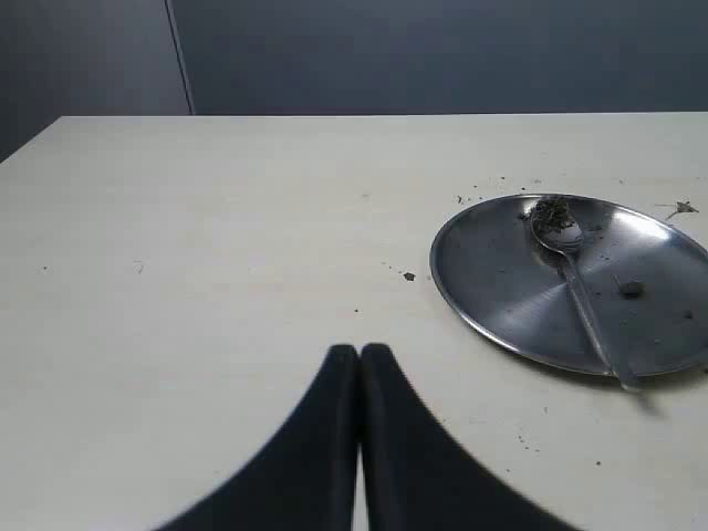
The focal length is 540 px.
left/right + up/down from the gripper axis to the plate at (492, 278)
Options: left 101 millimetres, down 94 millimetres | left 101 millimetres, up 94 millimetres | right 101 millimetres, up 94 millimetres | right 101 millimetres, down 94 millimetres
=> right 101 millimetres, down 94 millimetres
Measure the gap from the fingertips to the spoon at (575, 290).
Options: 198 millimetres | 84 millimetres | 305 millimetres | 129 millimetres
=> 305 millimetres
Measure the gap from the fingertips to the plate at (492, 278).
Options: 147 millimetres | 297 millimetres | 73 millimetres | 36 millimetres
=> 297 millimetres
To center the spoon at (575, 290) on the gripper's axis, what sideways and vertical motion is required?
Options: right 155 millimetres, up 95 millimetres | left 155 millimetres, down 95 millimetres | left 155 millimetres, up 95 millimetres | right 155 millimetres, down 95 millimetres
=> right 155 millimetres, down 95 millimetres
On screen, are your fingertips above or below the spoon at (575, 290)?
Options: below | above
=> below
